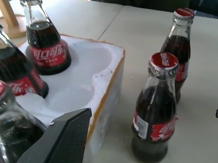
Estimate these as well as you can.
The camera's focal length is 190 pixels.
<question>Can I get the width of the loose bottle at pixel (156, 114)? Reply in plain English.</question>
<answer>Around 5 cm, I'd say.</answer>
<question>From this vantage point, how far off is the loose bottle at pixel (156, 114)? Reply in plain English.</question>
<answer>Depth: 21 cm.</answer>
